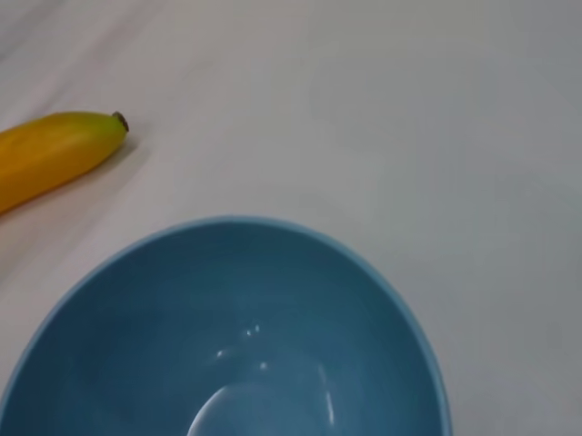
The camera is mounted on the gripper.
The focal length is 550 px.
Tell me whether the surface at 295,30 is closer to the camera than the surface at 211,194.
a. No
b. Yes
=> a
Distance of the surface at 250,165 from camera < 20 cm?
a. No
b. Yes
=> a
How do the surface at 541,131 and the surface at 210,411 compare, which is closer to the camera?
a. the surface at 210,411
b. the surface at 541,131
=> a
How far is it from the surface at 255,136 over to the surface at 210,411?
a. 7.1 cm
b. 33.5 cm
c. 15.4 cm
=> c
please estimate depth for the surface at 123,241
a. 62.2 cm
b. 29.5 cm
=> b
What's the camera's distance to the surface at 255,136?
a. 12.0 cm
b. 7.4 cm
c. 19.5 cm
d. 31.6 cm
=> d
